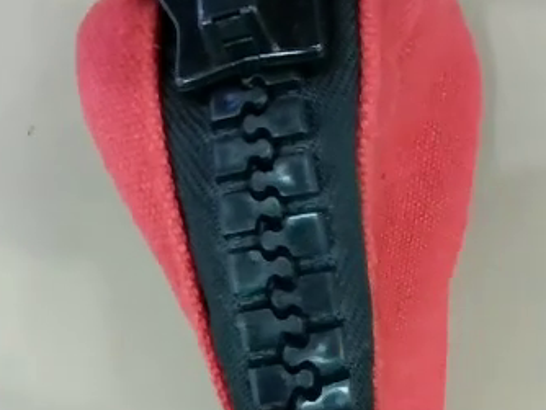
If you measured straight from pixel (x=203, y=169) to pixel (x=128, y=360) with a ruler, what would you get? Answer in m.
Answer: 0.154 metres.
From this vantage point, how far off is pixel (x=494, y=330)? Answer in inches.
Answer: 6.7 inches.
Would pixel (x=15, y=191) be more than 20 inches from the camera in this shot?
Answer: Nope.
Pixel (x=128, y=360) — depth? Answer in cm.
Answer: 21.1 centimetres.
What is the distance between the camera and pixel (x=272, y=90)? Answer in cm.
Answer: 7.5 centimetres.
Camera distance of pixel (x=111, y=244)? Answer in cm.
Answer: 19.5 centimetres.
